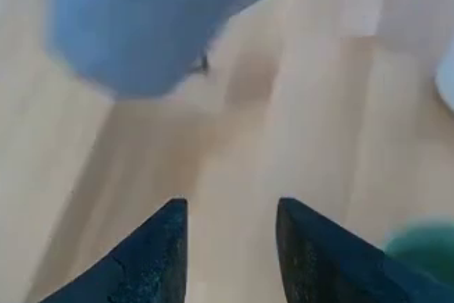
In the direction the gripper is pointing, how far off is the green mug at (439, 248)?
6.5 inches
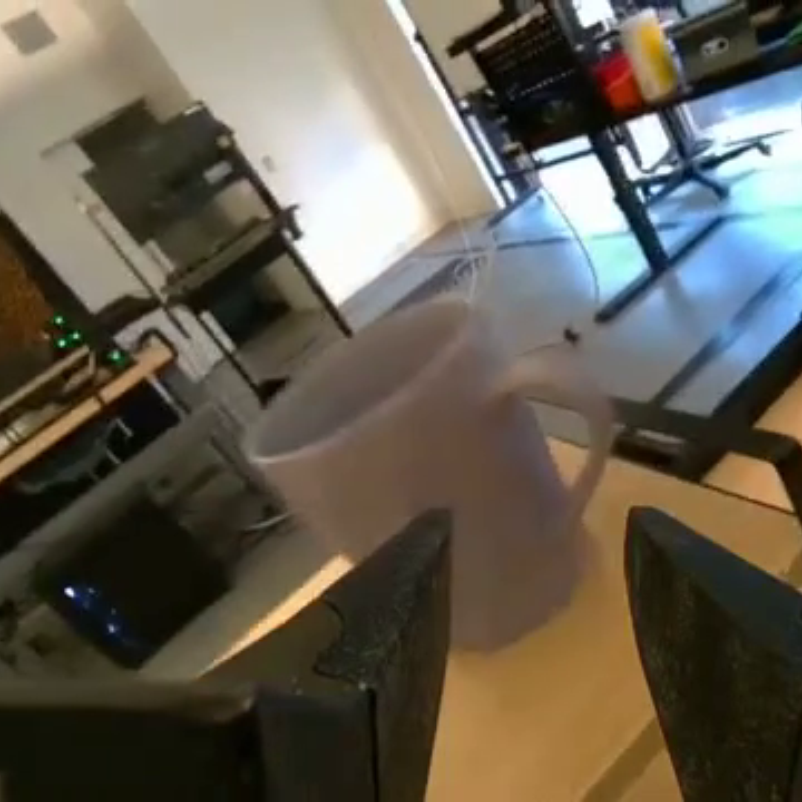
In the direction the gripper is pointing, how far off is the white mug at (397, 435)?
3.5 inches
